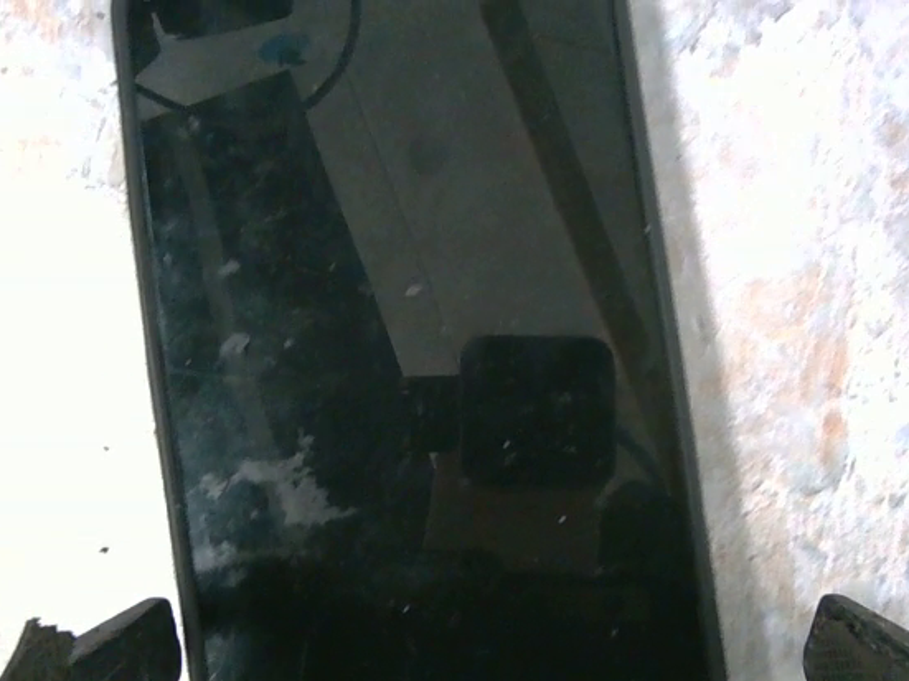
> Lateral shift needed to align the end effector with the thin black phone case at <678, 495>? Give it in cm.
Right by 2.7 cm
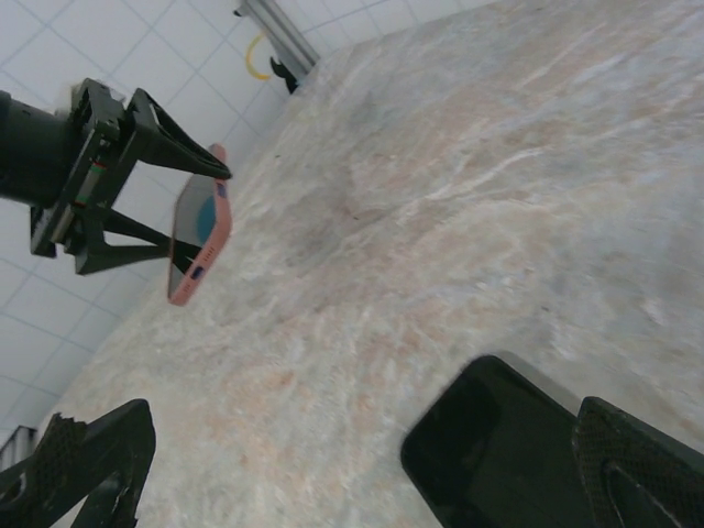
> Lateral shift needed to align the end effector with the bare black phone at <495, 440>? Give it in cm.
Right by 6.1 cm
